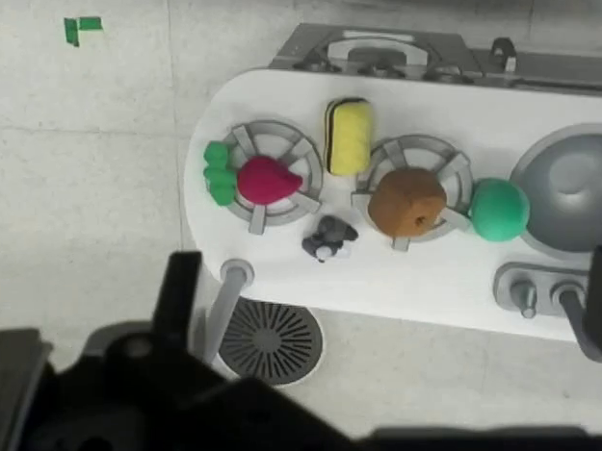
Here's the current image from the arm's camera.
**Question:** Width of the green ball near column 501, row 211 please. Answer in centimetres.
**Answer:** around 6.4 cm

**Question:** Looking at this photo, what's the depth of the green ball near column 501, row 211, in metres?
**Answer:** around 0.775 m

